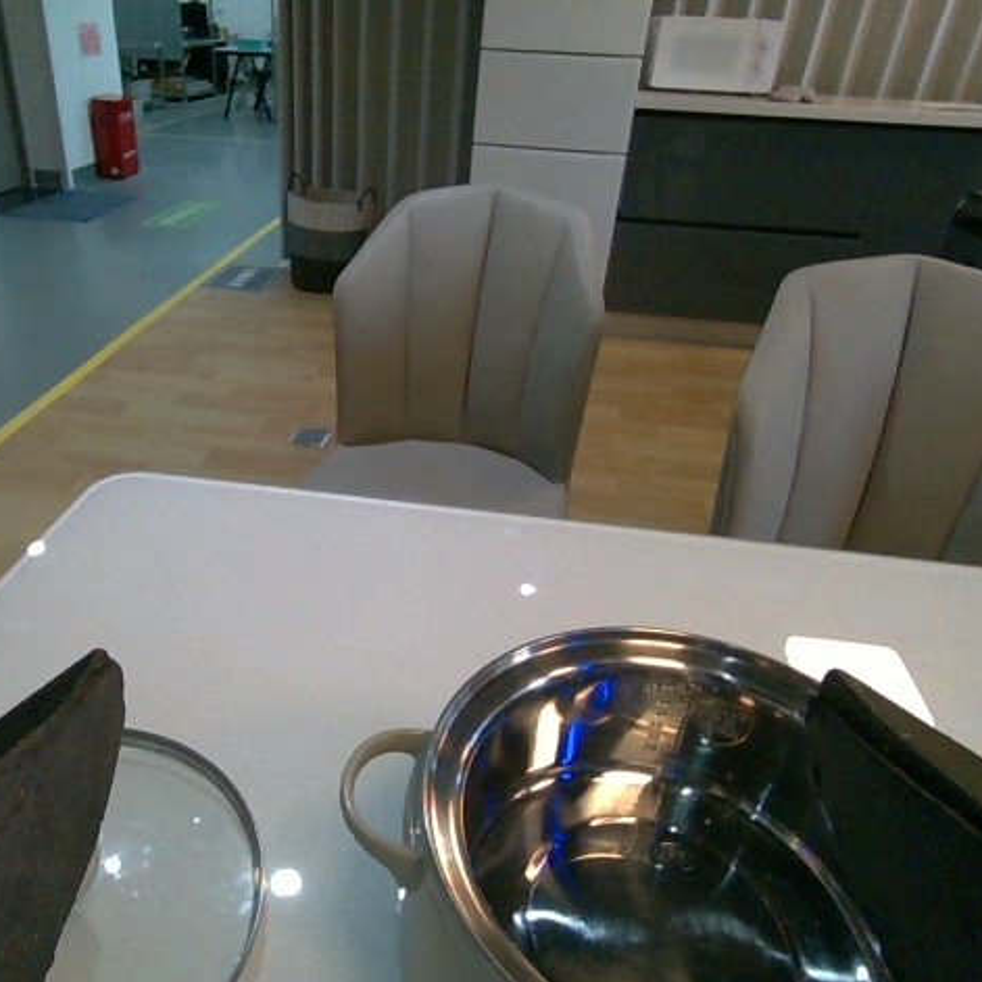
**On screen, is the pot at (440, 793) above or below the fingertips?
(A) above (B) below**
(B) below

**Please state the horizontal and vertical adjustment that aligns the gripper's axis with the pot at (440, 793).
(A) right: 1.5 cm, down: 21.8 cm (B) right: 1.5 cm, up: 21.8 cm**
(A) right: 1.5 cm, down: 21.8 cm

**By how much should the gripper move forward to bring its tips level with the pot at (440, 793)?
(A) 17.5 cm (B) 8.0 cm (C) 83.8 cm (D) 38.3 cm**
(A) 17.5 cm

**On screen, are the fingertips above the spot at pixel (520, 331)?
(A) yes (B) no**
(B) no

